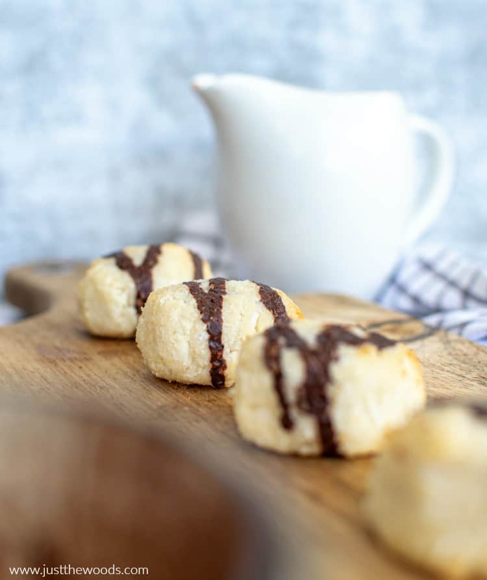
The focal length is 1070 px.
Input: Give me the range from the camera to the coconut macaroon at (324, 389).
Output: It's about 26.4 cm away.
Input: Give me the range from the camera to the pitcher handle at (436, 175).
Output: It's about 42.8 cm away.
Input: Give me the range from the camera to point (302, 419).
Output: It's about 26.5 cm away.
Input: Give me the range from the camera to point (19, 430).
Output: It's about 23.3 cm away.
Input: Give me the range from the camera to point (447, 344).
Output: It's about 34.1 cm away.
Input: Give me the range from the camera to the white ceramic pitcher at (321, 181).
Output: It's about 39.6 cm away.
